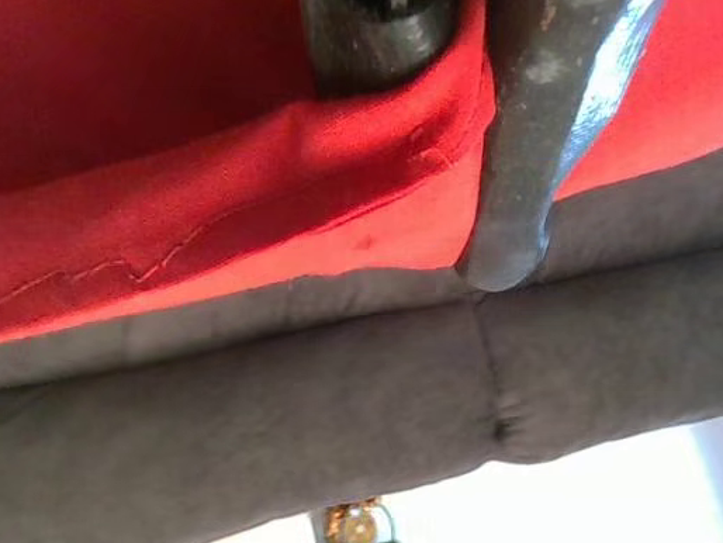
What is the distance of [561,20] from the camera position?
0.159 ft

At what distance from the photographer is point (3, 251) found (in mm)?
64

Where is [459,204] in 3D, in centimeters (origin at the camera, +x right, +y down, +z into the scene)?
(1.2, -0.8, 7.0)

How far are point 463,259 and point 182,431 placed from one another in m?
0.58

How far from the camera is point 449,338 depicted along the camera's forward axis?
677 mm

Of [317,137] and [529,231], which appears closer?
[317,137]

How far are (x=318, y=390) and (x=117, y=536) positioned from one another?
261mm

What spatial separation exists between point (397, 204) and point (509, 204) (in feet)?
0.05

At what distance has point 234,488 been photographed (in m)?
0.61

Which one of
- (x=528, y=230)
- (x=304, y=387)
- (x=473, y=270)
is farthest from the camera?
(x=304, y=387)

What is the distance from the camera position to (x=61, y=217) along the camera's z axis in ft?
0.21

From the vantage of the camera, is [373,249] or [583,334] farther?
[583,334]

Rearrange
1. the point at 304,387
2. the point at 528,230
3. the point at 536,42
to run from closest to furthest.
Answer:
the point at 536,42, the point at 528,230, the point at 304,387

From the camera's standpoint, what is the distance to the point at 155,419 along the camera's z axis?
61.1 centimetres

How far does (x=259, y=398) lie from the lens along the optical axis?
2.044 ft

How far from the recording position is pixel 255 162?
0.06 meters

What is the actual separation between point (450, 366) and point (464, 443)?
0.10 m

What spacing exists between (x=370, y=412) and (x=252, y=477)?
5.77 inches

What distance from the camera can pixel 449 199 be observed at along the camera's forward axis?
68 mm

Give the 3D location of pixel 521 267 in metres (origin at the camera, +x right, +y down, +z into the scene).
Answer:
(0.030, -0.001, 0.102)

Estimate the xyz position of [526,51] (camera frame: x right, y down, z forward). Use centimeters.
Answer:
(1.6, -2.1, 5.2)

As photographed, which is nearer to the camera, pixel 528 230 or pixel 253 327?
pixel 528 230
